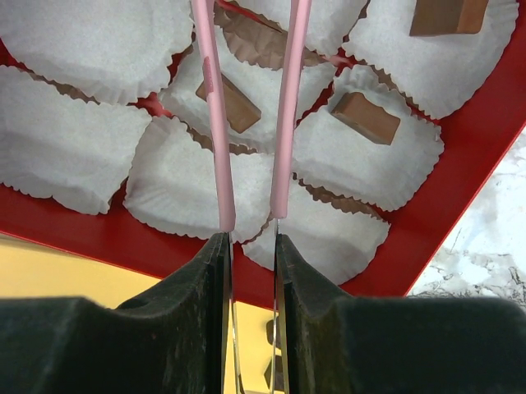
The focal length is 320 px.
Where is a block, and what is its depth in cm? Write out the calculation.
Pixel: (355, 111)
Edges: (340, 100), (394, 135)
Size in pixels = sqrt((394 - 340)^2 + (135 - 100)^2) = 64 px
True size ≈ 3.6 cm
Depth = focal length * true size / size in pixels = 320 * 3.6 / 64 = 18.0 cm
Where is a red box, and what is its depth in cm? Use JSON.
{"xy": [479, 133], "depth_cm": 16.5}
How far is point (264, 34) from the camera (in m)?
0.163
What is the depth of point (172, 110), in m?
0.179
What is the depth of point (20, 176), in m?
0.193
